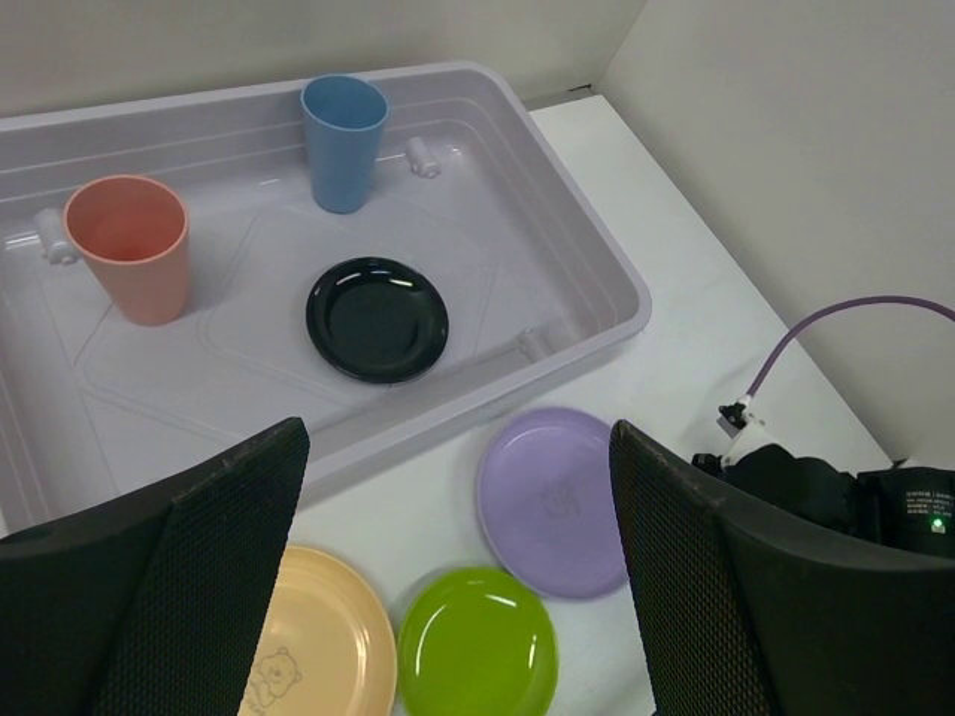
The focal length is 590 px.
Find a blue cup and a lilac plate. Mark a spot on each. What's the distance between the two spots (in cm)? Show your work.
Blue cup: at (346, 111), depth ≈ 62.3 cm
Lilac plate: at (545, 498), depth ≈ 61.0 cm
Gap across the image ≈ 46.1 cm
Depth gap = 62.3 − 61.0 = 1.3 cm
Total distance = √(gap across the image² + depth gap²) = √(46.1² + 1.3²) = 46.1 cm
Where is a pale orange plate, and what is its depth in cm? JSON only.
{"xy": [326, 663], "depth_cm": 48.5}
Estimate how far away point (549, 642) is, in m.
0.55
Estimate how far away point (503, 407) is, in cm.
64.4
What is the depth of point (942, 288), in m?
0.69
